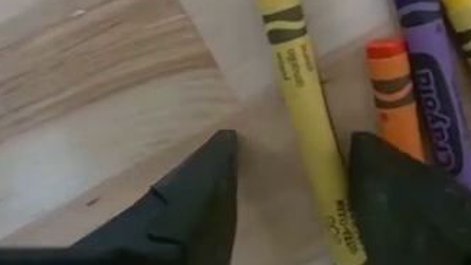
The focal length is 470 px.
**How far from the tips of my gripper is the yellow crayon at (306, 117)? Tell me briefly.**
From the end effector fingertips to the yellow crayon at (306, 117) it is 0.013 m.

